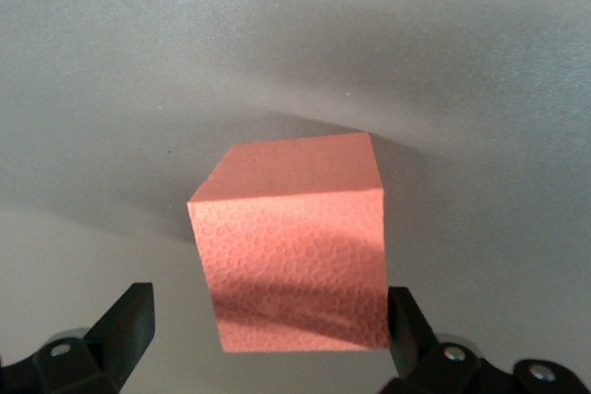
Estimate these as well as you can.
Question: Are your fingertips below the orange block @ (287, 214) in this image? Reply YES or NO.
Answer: YES

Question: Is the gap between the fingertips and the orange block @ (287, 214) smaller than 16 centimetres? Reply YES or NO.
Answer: YES

